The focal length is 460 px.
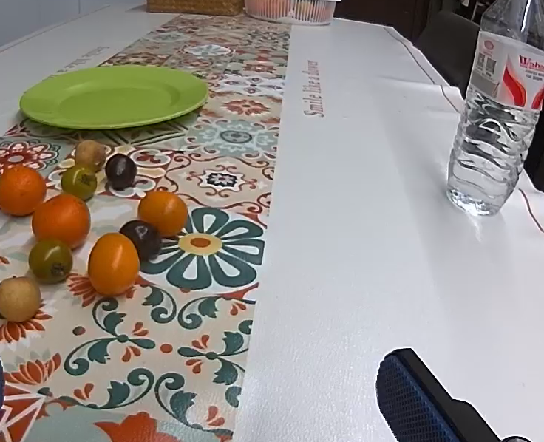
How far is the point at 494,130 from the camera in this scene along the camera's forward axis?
0.341 meters

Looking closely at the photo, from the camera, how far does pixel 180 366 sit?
221 millimetres

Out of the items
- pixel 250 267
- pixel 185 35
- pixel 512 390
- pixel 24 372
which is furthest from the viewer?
pixel 185 35

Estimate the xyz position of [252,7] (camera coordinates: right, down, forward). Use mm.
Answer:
(-35, -558, 1108)

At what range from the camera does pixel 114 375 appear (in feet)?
0.689

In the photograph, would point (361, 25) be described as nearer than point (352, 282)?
No

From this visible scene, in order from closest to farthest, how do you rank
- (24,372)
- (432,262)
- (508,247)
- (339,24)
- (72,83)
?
1. (24,372)
2. (432,262)
3. (508,247)
4. (72,83)
5. (339,24)

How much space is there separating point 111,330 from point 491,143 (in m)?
0.321

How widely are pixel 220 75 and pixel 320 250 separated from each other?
0.402 meters

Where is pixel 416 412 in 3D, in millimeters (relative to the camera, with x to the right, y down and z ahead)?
(33, 42, 92)

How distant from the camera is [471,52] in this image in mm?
740

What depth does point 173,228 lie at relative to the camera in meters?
0.297

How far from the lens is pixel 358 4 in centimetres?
235.5

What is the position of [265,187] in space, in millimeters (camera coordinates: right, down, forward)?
(-5, -28, 380)

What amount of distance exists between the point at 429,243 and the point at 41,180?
299 millimetres

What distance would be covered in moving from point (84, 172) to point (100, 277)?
0.118 m

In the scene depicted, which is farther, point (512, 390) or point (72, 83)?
point (72, 83)

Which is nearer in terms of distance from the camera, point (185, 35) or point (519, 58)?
point (519, 58)

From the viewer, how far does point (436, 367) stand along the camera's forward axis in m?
0.241

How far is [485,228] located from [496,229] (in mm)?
11

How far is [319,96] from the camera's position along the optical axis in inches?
23.59

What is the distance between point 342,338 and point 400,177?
219mm

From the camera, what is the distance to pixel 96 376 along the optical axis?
0.207 m
